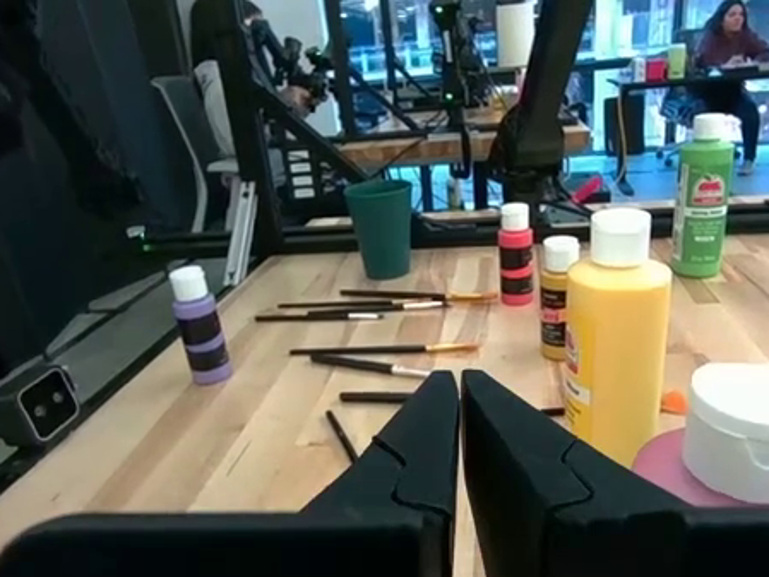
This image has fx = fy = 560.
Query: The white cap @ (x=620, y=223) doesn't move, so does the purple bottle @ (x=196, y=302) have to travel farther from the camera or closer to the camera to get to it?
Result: closer
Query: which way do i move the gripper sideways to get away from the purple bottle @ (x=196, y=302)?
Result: right
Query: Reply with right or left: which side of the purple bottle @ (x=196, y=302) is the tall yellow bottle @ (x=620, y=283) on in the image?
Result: right
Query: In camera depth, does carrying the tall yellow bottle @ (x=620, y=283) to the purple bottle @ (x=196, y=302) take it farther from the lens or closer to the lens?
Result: farther
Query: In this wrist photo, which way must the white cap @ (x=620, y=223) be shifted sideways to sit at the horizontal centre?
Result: left
